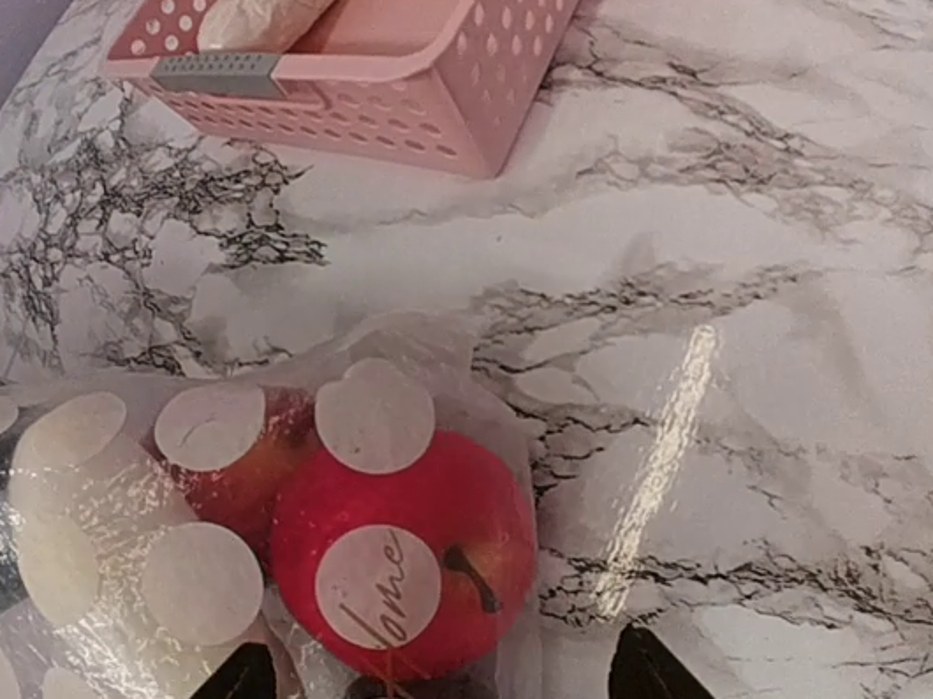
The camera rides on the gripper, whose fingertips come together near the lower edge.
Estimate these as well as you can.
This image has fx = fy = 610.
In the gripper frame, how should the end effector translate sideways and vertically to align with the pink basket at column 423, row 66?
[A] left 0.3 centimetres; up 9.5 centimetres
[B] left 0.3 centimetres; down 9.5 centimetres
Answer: [A]
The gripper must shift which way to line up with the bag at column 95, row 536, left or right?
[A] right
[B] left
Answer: [B]
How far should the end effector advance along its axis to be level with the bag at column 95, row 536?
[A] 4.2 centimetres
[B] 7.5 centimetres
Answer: [A]
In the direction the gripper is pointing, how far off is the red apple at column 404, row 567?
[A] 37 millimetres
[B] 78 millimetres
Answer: [A]
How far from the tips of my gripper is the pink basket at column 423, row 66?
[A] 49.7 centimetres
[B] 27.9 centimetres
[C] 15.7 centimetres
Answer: [C]
